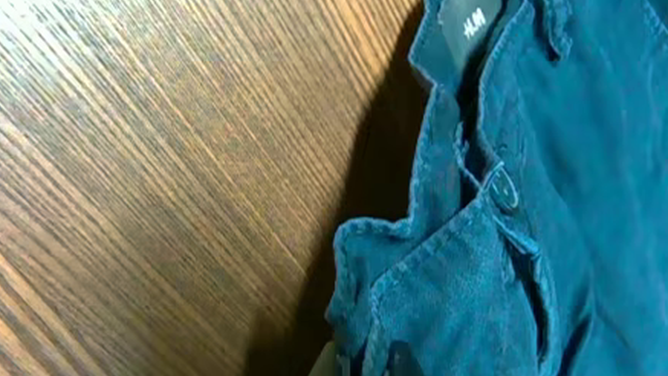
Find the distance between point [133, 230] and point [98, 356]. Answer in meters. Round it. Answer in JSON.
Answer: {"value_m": 0.04}
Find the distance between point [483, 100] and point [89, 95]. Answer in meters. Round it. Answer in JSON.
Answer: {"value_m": 0.13}
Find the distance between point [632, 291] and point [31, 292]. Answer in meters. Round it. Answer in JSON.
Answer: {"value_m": 0.25}
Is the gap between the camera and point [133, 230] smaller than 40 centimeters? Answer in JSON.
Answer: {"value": true}
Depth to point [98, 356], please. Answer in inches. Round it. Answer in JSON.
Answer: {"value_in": 6}
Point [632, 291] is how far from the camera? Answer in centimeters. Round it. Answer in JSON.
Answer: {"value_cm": 23}
